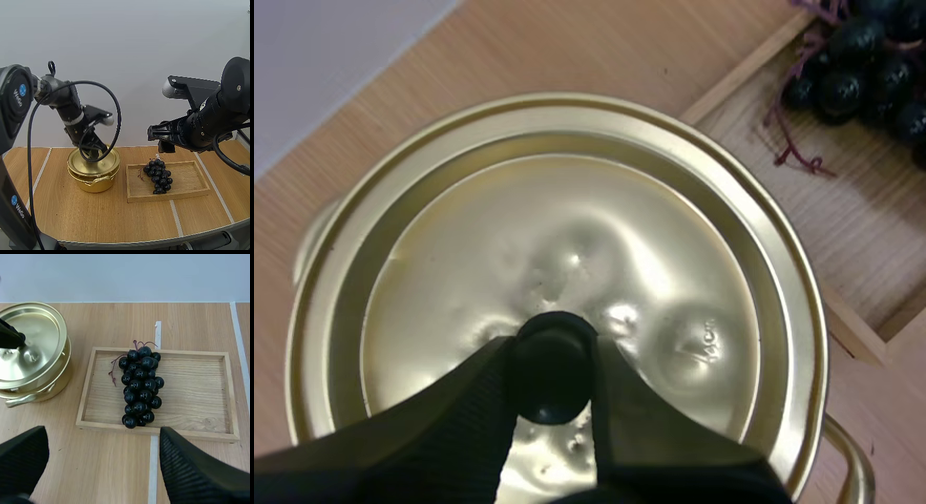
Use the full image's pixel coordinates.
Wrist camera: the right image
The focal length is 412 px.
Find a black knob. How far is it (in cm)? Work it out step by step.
Position in the image: (551, 341)
Endpoints: (549, 313), (549, 424)
Apparent span = 424 - 313 = 111 px
Real span ~ 3.3 cm
Distance from the camera = focal length * real span / apparent span = 412 * 3.3 / 111 = 12.2 cm
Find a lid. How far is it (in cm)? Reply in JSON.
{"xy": [601, 241], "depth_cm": 14.6}
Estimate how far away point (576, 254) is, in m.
0.146
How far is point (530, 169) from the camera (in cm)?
14.6
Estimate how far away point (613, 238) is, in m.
0.146
